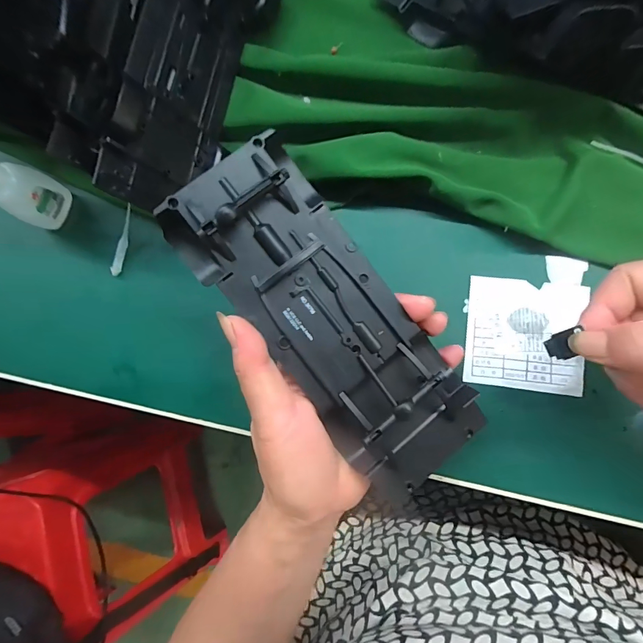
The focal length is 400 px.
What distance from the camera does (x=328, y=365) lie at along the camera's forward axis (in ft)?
0.675

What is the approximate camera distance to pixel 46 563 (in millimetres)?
578

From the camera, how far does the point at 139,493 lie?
109.1 cm

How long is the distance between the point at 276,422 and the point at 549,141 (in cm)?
24.3

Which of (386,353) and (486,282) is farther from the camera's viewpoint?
(486,282)

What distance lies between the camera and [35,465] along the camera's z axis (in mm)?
871

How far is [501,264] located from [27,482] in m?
0.735

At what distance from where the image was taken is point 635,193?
9.28 inches

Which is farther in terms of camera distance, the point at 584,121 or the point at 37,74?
the point at 584,121

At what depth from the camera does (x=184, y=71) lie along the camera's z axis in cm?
25.0

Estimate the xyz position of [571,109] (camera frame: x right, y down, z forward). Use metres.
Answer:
(0.153, -0.130, 0.243)

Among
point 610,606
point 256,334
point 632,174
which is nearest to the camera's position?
point 256,334

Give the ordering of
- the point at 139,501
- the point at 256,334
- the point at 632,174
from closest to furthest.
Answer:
the point at 256,334, the point at 632,174, the point at 139,501

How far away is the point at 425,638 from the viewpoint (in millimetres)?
213

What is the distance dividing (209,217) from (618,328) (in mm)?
191

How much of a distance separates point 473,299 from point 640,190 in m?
0.115

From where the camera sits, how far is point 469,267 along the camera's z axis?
10.15 inches

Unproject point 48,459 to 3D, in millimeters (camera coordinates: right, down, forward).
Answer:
(-591, 298, 881)

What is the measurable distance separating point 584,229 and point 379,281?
13.8 cm

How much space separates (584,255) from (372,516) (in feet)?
0.947

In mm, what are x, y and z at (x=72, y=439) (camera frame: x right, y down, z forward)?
(-557, 265, 911)

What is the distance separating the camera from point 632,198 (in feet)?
0.776
